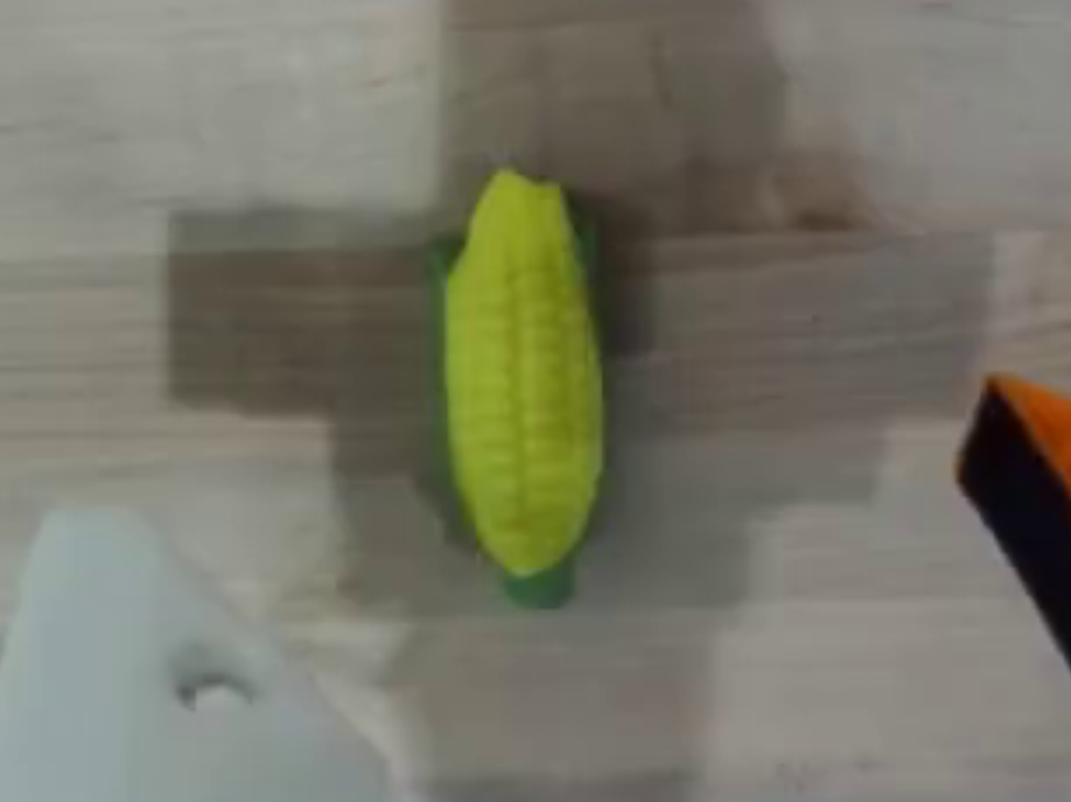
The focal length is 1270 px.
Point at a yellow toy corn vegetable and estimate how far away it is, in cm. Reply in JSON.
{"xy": [519, 358], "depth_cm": 25.6}
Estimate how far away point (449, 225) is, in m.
0.28
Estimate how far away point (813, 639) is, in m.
0.31
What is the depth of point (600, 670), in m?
0.31
